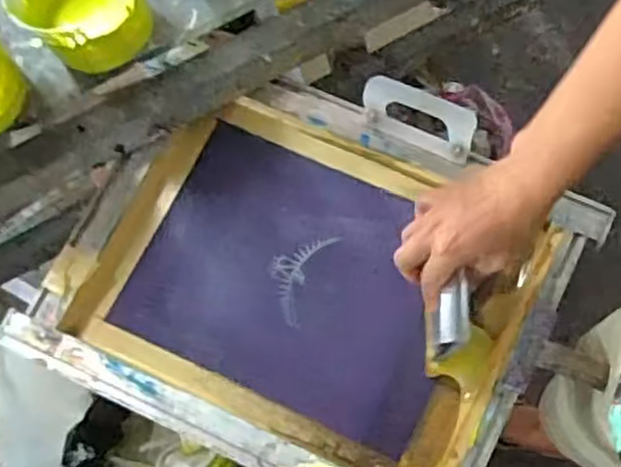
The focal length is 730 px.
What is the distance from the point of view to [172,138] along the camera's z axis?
810 millimetres

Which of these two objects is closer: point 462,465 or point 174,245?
point 462,465

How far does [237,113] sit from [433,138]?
0.216 metres

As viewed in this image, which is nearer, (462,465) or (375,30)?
(462,465)

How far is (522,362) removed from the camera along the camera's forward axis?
0.657 metres

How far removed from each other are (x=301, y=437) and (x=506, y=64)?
1260 millimetres

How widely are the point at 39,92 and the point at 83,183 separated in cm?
10.1

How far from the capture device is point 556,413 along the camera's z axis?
77.9 cm

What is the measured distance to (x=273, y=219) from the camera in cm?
77.6

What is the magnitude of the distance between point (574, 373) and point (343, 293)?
0.805ft

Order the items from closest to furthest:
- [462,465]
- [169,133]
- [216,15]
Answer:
[462,465], [216,15], [169,133]

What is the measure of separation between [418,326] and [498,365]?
9.8cm

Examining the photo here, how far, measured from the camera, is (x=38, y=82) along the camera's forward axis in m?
0.748

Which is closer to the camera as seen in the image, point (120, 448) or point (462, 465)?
point (462, 465)

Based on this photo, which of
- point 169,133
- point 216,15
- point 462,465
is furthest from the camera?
point 169,133

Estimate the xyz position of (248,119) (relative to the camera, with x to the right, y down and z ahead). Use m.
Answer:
(-0.063, -0.119, 0.819)

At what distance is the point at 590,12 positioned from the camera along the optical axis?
1731mm

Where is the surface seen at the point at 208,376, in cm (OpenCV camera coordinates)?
(-9.9, 14.3, 73.5)

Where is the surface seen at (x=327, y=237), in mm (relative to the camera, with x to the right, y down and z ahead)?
(20, 6, 763)

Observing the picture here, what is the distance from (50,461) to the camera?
1.158 metres

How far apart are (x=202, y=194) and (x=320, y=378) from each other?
233mm

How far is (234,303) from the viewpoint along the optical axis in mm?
763

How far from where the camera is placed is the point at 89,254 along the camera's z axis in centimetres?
78.0
